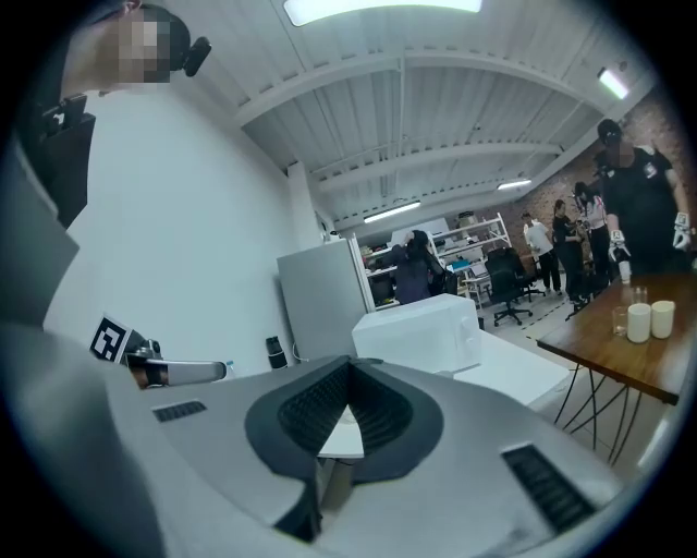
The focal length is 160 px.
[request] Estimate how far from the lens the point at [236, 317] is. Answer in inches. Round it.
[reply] That's 29 inches.
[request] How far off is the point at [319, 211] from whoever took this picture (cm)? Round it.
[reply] Maybe 199 centimetres.
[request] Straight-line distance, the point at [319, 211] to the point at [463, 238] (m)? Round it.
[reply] About 3.25 metres, straight-line.
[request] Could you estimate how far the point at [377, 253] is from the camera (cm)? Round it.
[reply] It's 329 centimetres away.
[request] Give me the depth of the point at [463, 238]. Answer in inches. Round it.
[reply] The point at [463, 238] sits about 130 inches away.
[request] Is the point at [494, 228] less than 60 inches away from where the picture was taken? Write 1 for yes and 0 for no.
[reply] 0
